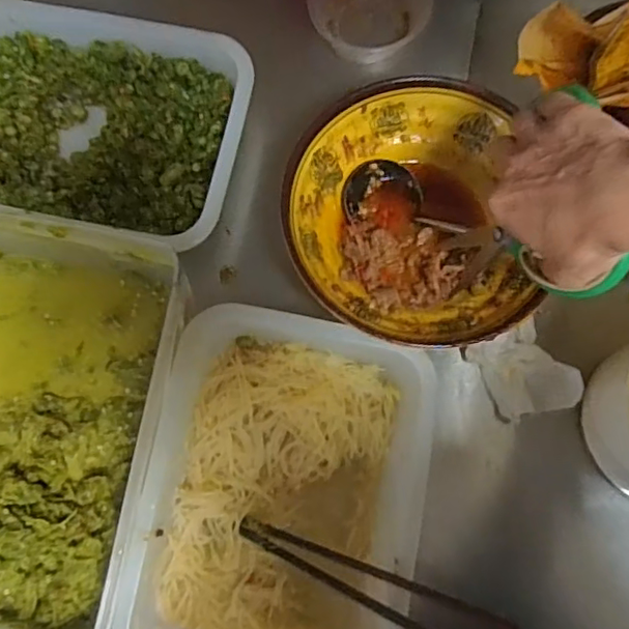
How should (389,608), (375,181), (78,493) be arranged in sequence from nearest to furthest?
(389,608) → (78,493) → (375,181)

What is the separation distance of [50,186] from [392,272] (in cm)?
30.9

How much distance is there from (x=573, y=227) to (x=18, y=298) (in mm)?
468

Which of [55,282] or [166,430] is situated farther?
[55,282]

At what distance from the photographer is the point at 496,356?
0.526 meters

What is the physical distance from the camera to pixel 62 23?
1.856 feet

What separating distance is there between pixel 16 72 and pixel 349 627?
1.905 feet

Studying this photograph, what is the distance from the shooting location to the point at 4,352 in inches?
20.92

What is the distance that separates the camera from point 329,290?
48.9 cm

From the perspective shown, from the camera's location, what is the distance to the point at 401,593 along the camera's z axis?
1.448 feet

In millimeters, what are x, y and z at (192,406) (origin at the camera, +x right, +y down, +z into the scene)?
(-102, 76, 490)

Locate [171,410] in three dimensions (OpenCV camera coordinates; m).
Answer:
(-0.113, 0.076, 0.466)

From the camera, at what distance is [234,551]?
48.9cm

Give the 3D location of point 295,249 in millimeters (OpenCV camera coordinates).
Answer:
(-16, -52, 480)

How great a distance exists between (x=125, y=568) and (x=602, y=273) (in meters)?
0.374

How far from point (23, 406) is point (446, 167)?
0.432 metres

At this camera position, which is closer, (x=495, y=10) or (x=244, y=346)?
(x=244, y=346)

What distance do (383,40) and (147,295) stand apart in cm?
36.4

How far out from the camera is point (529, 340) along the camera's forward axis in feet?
1.738

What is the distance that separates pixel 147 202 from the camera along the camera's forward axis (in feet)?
1.712

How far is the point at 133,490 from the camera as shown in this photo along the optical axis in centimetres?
42.1

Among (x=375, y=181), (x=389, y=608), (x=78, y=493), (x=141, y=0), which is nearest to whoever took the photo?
(x=389, y=608)

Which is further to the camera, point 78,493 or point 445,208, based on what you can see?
point 445,208
